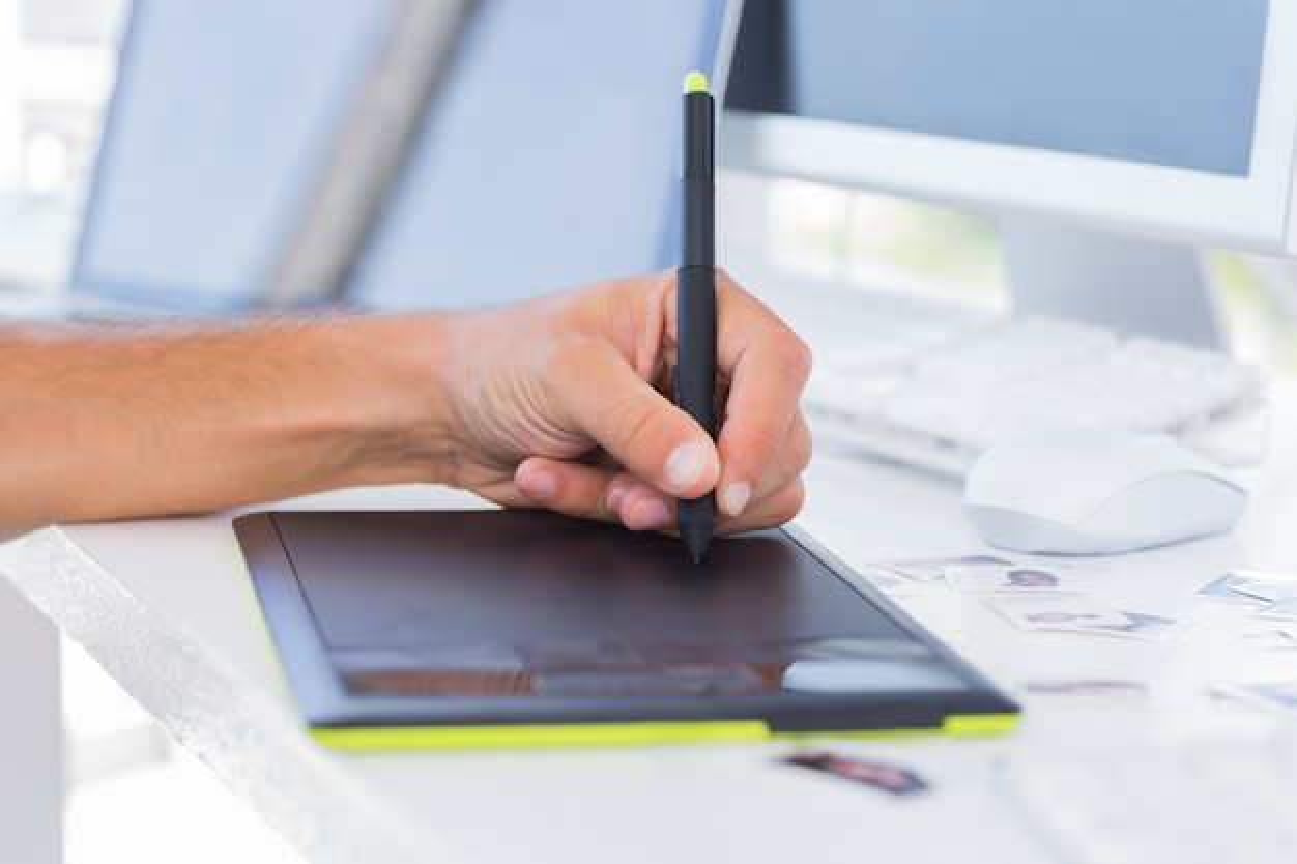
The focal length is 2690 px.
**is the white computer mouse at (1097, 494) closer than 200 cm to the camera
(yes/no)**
yes

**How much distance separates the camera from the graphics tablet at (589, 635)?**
82.8 cm

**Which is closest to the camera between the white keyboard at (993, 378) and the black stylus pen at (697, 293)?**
the black stylus pen

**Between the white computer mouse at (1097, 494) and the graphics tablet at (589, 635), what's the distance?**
24.4 cm

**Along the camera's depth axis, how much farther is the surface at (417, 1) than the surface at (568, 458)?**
67.2 cm

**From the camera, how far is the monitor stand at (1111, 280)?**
134.1 cm

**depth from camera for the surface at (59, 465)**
96.6 cm

